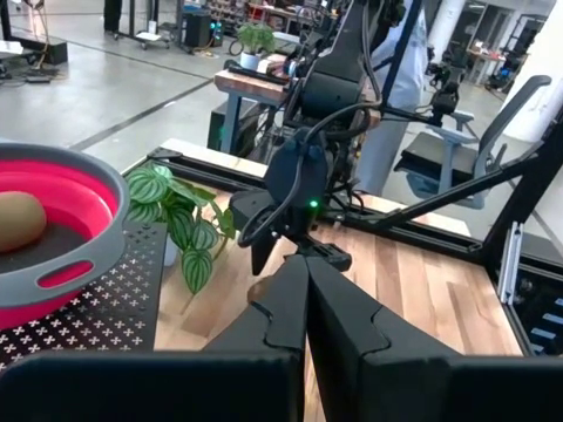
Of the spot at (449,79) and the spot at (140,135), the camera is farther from the spot at (140,135).
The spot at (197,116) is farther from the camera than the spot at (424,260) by 2.84 m.
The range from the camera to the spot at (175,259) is 0.57 m.
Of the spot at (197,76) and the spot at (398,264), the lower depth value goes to the spot at (398,264).
